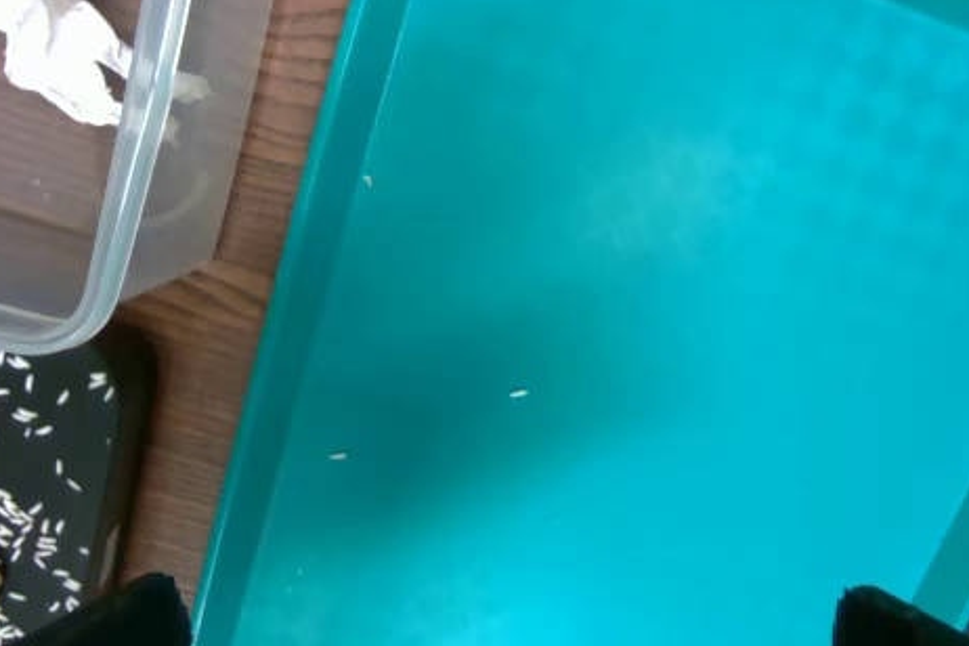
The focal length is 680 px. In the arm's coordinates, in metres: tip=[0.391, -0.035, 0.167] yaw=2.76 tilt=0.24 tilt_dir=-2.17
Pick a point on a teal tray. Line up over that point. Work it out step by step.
Teal tray: pixel (764, 221)
Going straight down, the gripper lands at: (485, 364)
Error right in the picture ≈ 0.104 m
Error up in the picture ≈ 0.055 m
Picture right, in the arm's axes = (cos(yaw), sin(yaw)) = (cos(2.76), sin(2.76)) = (-0.928, 0.372)
Picture up, in the arm's axes = (-sin(yaw), cos(yaw)) = (-0.372, -0.928)
Move = error right × picture right + error up × picture up = 0.104 × (-0.928, 0.372) + 0.055 × (-0.372, -0.928) = (-0.117, -0.012) m
New position = tip + move = (0.391, -0.035) + (-0.117, -0.012) = (0.274, -0.047) m
Distance to move = √((-0.117)² + (-0.012)²) = 0.118 m
Already lined up (within 0.02 m)? 0.118 ≥ 0.02, so no
